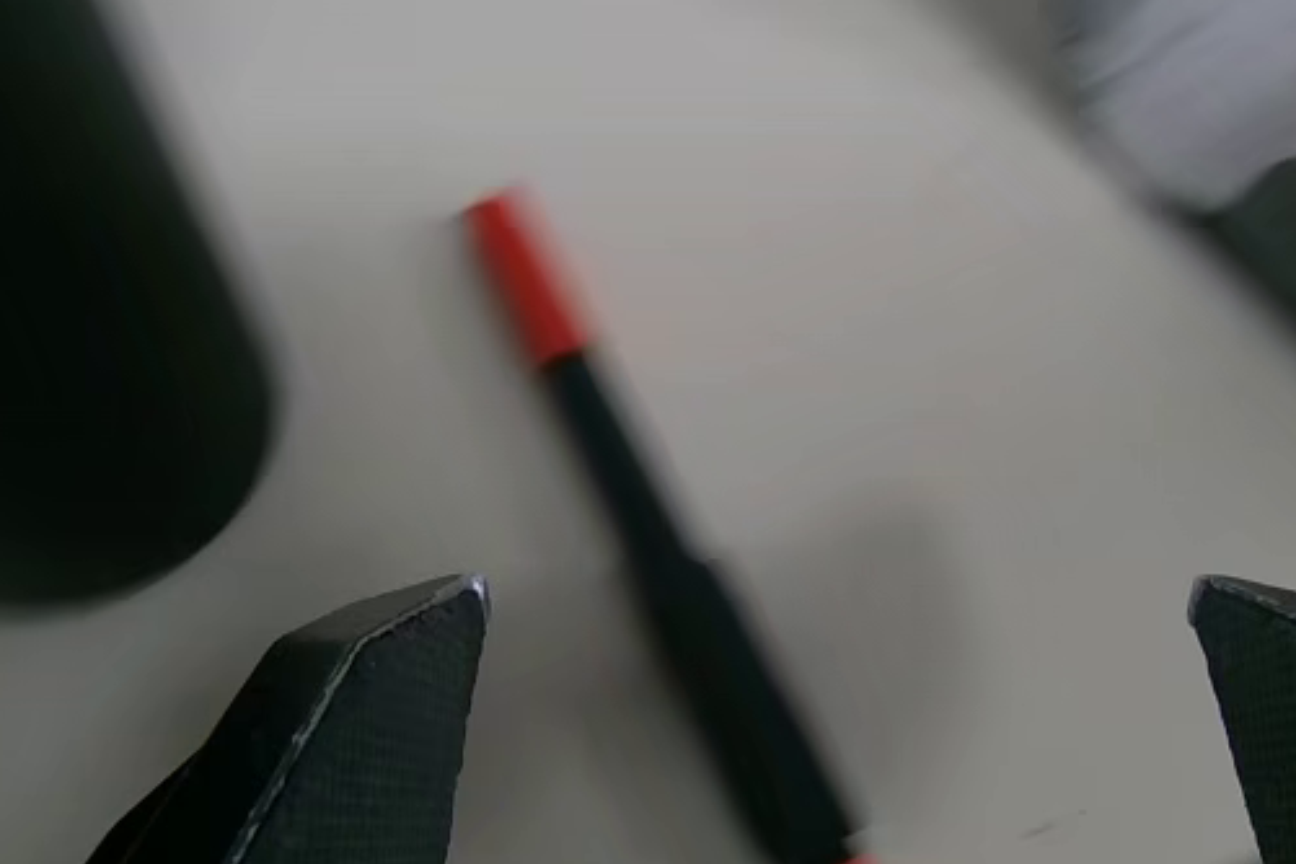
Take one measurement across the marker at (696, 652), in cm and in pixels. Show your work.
True size ≈ 1.2 cm
Edge pixels: (667, 668), (747, 626)
Size in pixels = √((747 - 667)² + (668 - 626)²) = 90 px
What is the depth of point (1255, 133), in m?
0.190
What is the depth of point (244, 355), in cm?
13.2
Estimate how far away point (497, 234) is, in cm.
15.3
